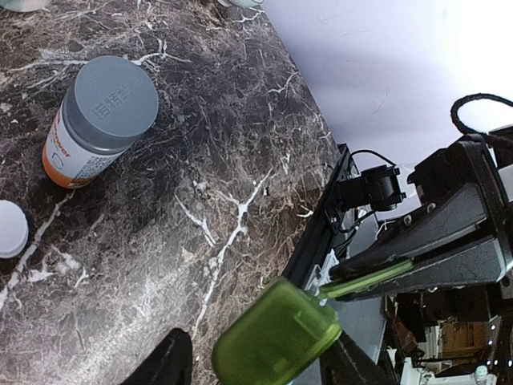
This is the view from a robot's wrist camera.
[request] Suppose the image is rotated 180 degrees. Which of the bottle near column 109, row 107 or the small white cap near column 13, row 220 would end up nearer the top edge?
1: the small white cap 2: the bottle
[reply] 1
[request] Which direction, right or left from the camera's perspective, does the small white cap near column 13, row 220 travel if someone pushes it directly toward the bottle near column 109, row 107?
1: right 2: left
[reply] 1
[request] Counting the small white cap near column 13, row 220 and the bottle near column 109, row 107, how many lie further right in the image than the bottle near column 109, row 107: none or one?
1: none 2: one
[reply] 1
